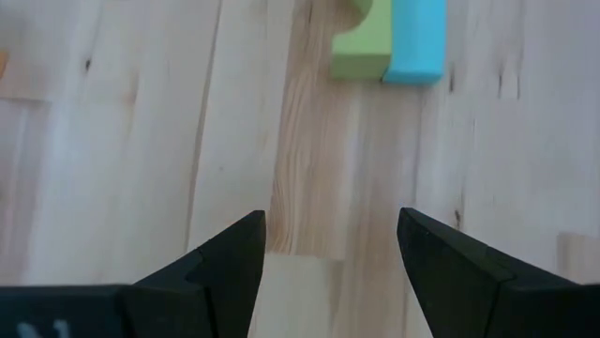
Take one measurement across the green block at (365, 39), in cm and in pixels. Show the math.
Physical span: about 2.7 cm
Edges: (334, 38), (391, 40)
Span in pixels = sqrt((391 - 334)^2 + (40 - 38)^2) = 57 px
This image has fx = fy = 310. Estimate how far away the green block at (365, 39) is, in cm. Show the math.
Depth = focal length * physical span / span in pixels = 310 * 2.7 / 57 = 14.7 cm
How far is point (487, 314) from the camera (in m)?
0.061
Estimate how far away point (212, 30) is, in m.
0.181
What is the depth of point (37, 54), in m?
0.186
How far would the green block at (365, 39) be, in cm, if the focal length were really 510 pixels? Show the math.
Depth = focal length * physical span / span in pixels = 510 * 2.7 / 57 = 24.2 cm
